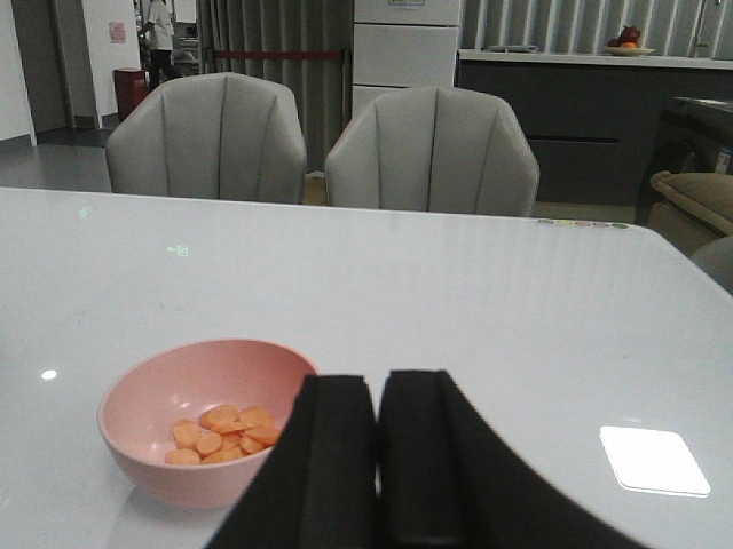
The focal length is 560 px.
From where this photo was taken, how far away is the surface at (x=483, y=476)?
Close to 7.9 centimeters.
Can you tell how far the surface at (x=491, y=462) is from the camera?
8.2 centimeters.
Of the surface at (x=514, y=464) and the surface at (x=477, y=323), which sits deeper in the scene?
The surface at (x=477, y=323) is the more distant one.
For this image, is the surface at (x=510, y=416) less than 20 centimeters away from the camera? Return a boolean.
false
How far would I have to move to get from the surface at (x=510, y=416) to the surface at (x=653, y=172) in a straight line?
I get 161.4 centimeters.
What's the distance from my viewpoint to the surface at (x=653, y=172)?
I'd estimate 178.0 centimeters.
